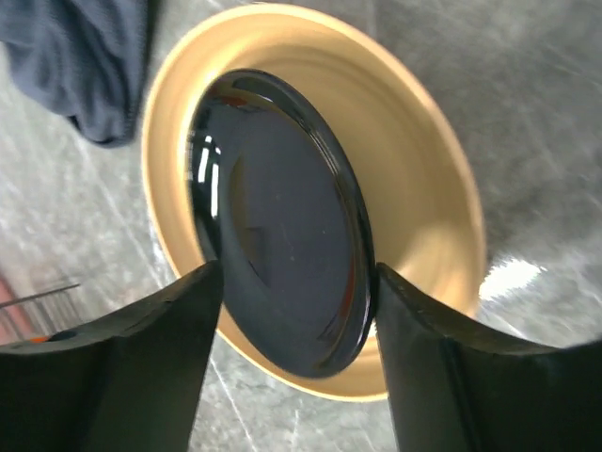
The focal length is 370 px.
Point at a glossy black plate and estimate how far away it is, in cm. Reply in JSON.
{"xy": [273, 235], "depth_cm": 16.6}
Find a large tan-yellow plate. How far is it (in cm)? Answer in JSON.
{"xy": [414, 188], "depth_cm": 15.9}
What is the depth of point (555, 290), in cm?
14.6
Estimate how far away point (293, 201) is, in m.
0.150
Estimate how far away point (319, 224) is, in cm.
14.4
